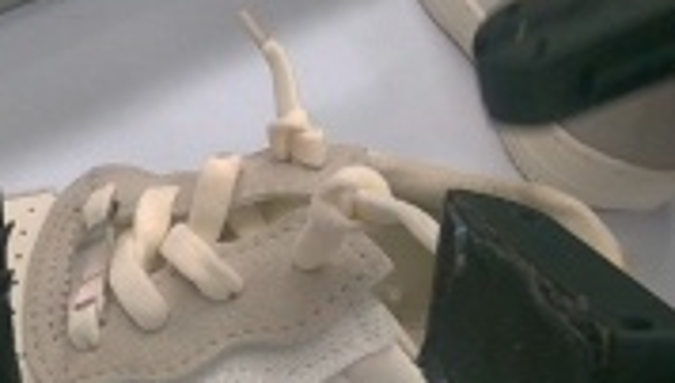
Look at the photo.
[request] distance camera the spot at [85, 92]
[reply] about 9.7 inches
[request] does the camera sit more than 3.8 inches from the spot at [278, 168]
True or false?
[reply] true
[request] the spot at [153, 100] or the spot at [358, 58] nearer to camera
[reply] the spot at [153, 100]
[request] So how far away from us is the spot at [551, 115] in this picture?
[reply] about 7.2 inches
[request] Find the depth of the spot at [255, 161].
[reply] about 6.2 inches
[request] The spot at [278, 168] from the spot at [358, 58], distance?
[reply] about 6.1 inches
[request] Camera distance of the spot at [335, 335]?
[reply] about 5.6 inches
